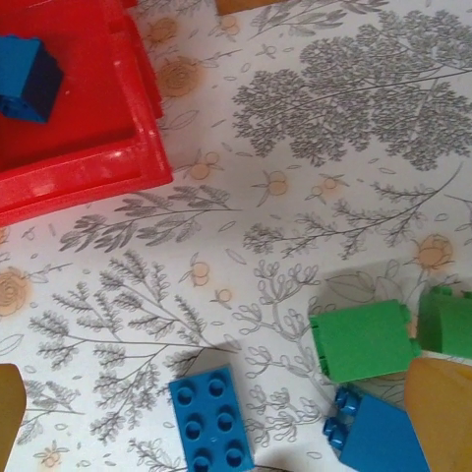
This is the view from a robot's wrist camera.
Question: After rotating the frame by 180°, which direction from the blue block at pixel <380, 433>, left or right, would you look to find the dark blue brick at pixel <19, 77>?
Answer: right

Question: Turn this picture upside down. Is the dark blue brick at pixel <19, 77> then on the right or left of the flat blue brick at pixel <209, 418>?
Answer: right

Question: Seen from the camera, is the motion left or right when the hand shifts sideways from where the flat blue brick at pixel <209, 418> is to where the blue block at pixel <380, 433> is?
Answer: right

